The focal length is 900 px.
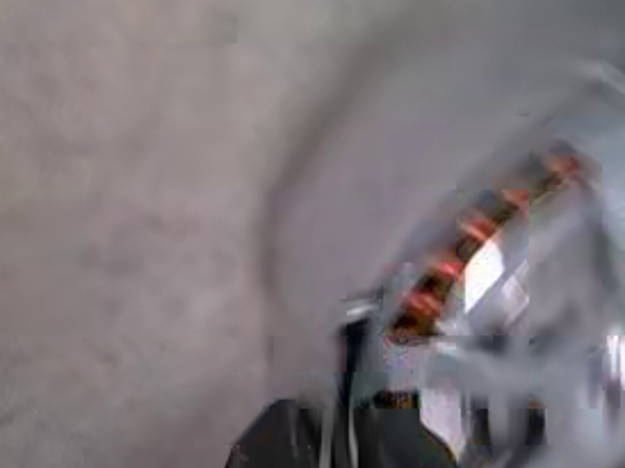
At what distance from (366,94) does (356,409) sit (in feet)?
0.110

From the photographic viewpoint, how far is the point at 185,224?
0.098 m

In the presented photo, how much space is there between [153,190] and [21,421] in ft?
0.091

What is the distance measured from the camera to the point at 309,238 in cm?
9.7

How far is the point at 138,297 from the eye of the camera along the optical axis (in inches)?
3.81

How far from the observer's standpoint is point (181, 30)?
0.091 m

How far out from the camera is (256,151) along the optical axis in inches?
4.03

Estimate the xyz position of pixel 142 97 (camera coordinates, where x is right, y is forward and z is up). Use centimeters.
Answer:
(-1.7, 9.0, 1.4)

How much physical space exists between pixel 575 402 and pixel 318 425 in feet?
0.117

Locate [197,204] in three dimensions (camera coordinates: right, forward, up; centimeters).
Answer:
(-1.3, 9.9, 0.3)

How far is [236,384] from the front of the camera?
109 millimetres

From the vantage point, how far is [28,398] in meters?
0.091

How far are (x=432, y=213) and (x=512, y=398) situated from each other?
2.6 centimetres

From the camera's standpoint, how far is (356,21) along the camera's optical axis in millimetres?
107

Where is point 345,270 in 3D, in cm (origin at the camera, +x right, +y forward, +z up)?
(0.3, 9.8, -0.4)

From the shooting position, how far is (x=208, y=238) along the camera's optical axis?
101mm

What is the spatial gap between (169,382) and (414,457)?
0.033m

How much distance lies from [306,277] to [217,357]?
0.017 metres
